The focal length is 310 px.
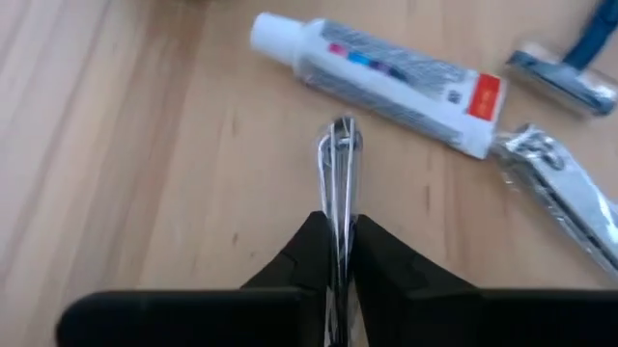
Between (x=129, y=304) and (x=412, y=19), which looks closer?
(x=129, y=304)

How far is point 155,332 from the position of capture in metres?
0.036

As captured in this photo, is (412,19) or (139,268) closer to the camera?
(139,268)

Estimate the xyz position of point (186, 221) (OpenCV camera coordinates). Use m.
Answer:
(-0.046, 0.016, 0.114)

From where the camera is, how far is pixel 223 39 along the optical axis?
13.9 centimetres

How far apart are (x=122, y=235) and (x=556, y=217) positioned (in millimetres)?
157

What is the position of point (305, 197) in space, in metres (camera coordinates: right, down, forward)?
(-0.002, 0.007, 0.115)

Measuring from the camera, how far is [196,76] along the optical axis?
0.134 metres

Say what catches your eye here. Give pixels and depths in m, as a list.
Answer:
- white tube (381, 81): 0.117 m

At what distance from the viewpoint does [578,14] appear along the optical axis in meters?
0.138

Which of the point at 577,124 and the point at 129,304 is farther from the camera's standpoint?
the point at 577,124

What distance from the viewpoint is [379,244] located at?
0.080 m

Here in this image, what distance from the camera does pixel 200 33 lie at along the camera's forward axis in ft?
0.462

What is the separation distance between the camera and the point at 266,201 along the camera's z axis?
116 mm

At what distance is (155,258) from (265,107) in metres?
0.070

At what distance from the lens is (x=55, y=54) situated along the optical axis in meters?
0.139

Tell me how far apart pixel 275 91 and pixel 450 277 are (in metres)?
0.098

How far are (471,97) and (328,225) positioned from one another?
73mm
